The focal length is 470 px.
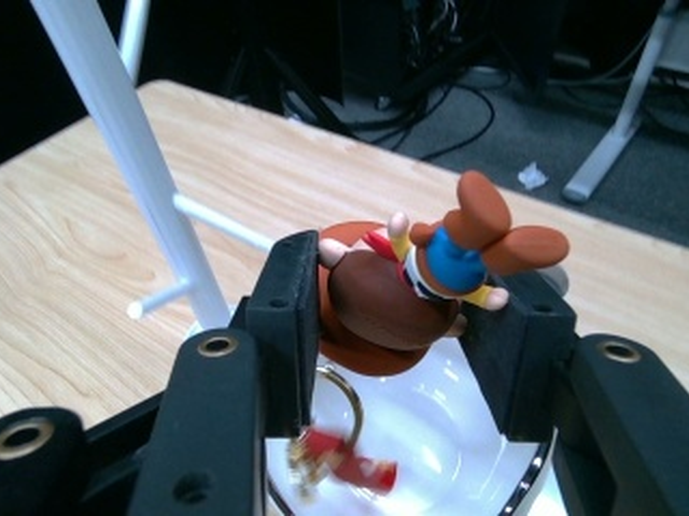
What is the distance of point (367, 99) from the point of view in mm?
1653

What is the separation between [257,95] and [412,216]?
1247 millimetres

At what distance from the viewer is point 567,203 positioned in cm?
129.1

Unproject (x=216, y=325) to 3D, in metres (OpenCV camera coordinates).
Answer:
(-0.079, 0.042, 0.290)

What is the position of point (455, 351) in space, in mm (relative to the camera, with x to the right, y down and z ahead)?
(62, 52, 261)

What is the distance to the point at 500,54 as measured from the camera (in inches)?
66.76

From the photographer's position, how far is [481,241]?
7.2 cm

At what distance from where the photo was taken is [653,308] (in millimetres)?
315

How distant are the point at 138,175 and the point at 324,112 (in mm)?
1357

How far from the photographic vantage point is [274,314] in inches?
2.91

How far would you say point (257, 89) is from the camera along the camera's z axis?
1484mm

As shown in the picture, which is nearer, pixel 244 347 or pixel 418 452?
pixel 244 347

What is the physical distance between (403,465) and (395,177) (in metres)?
0.268

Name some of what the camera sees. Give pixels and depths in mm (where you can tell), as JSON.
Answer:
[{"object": "red charm", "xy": [349, 471]}, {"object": "key ring", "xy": [341, 407]}, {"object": "white bowl", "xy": [436, 428], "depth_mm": 254}]

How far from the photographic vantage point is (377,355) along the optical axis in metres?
0.103

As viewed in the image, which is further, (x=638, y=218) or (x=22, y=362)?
(x=638, y=218)

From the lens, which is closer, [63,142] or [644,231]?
[63,142]

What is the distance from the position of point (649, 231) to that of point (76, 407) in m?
1.338
